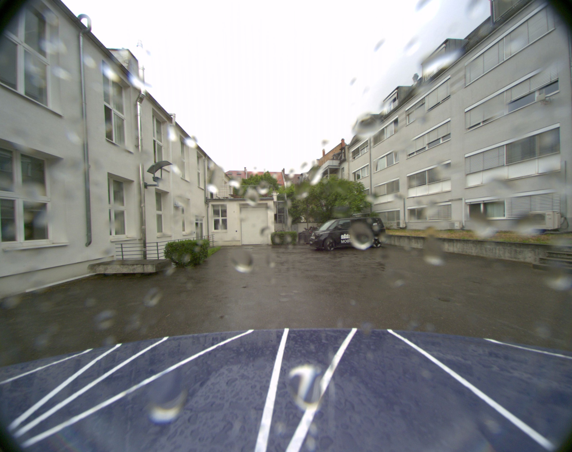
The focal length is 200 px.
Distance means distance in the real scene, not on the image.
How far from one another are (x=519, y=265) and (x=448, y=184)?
10294mm

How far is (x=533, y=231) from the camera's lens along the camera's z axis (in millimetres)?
10191

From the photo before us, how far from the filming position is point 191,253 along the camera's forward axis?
7.35 metres

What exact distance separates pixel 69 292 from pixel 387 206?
23.8 m

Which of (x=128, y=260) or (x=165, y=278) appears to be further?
(x=128, y=260)

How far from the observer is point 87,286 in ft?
18.6

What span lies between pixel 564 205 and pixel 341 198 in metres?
15.2

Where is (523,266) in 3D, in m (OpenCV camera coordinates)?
(7.92, 1.26, 6.74)

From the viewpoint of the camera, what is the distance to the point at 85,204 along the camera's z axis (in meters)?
6.14

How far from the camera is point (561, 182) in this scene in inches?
372

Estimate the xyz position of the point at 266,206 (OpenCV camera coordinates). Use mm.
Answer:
(-1893, -1925, 18001)

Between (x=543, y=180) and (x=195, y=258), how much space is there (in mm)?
16766

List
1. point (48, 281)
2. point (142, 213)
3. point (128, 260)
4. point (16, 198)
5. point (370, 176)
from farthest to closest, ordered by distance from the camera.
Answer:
point (370, 176), point (142, 213), point (128, 260), point (16, 198), point (48, 281)

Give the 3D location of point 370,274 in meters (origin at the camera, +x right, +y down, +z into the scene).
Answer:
(2.71, 1.51, 6.57)

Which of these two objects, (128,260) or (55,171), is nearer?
(55,171)

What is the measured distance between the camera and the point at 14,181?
191 inches

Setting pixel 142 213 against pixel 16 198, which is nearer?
pixel 16 198

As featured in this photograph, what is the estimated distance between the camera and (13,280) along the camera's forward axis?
4.49 metres

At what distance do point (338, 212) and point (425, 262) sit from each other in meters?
16.0

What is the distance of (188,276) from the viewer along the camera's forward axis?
667 cm

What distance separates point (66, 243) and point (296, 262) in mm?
7425

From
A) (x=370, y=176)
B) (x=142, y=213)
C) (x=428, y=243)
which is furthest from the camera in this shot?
(x=370, y=176)

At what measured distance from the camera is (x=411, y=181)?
18.5 metres
